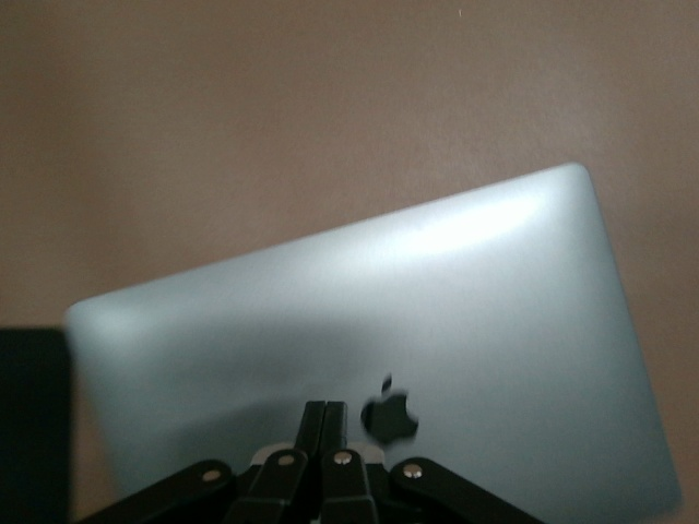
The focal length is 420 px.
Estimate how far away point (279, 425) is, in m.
0.232
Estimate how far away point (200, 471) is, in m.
0.109
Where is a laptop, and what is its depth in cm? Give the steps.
Pixel: (466, 311)
Edge pixels: (117, 479), (634, 332)
Size in pixels = sqrt((634 - 117)^2 + (479 - 332)^2) = 537 px
Real size ≈ 30.3 cm
Depth = focal length * real size / size in pixels = 420 * 30.3 / 537 = 23.7 cm
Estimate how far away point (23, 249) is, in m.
0.234
